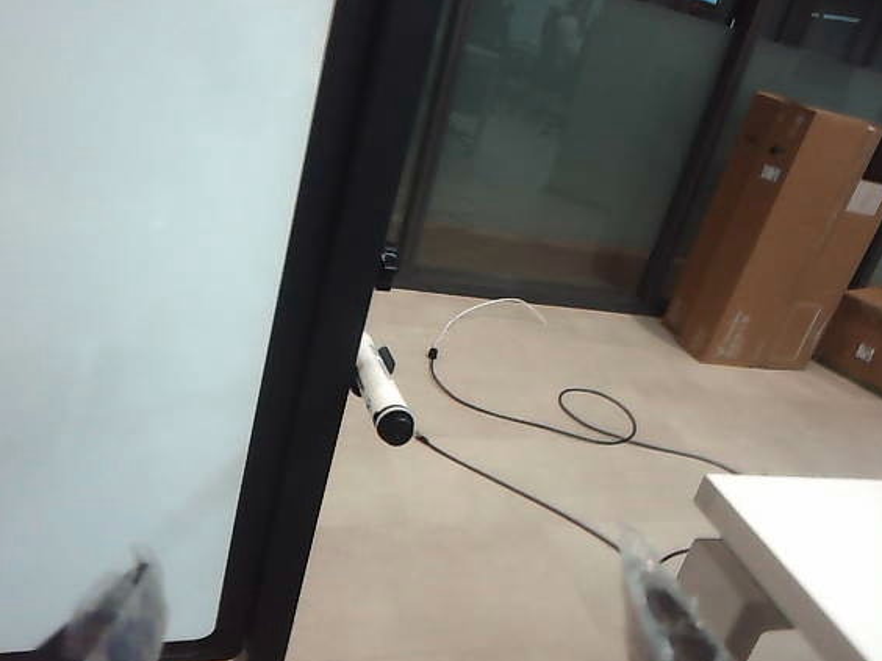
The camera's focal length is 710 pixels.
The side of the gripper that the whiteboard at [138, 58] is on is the left.
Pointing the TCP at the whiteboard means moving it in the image up.
